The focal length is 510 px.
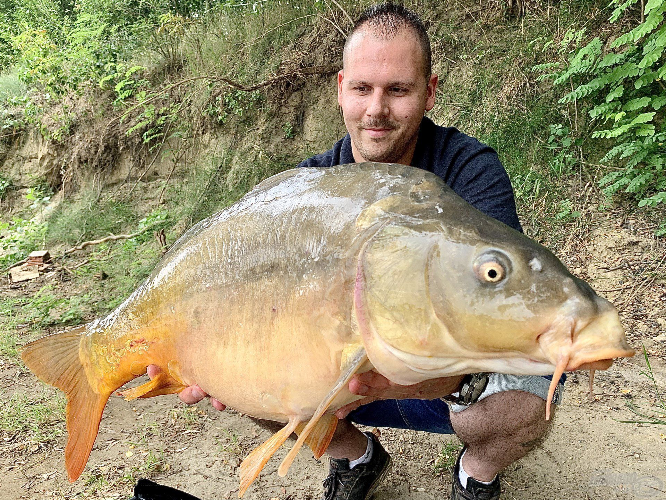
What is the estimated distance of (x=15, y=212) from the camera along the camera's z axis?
25.2 feet

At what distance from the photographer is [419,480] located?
214 cm

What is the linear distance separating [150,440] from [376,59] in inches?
83.2

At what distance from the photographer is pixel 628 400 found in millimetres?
2406

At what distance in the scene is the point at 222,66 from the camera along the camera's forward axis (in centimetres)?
557

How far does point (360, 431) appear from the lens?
2088 millimetres

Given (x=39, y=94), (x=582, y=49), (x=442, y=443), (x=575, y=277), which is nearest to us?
(x=575, y=277)

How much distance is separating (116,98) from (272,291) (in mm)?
6113

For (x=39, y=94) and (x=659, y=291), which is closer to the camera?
(x=659, y=291)

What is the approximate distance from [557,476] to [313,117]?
4.17m

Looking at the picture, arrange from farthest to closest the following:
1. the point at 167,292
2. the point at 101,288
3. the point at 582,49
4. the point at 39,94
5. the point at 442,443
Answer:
1. the point at 39,94
2. the point at 101,288
3. the point at 582,49
4. the point at 442,443
5. the point at 167,292

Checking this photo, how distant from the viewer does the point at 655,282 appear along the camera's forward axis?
10.1 ft

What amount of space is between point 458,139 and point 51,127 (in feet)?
22.3

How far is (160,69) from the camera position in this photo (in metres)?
6.29

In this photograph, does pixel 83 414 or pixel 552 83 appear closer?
pixel 83 414

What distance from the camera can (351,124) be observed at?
2.10 m

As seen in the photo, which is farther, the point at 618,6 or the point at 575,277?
the point at 618,6

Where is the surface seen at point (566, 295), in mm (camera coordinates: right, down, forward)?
(428, 83, 926)

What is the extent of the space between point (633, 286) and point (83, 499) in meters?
3.17

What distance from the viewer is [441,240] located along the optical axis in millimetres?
1033

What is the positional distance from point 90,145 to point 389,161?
18.6ft

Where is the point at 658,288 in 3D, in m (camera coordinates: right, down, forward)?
(1.96, 0.23, 3.05)

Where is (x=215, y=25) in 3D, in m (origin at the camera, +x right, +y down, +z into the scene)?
(-1.35, -2.58, 5.81)
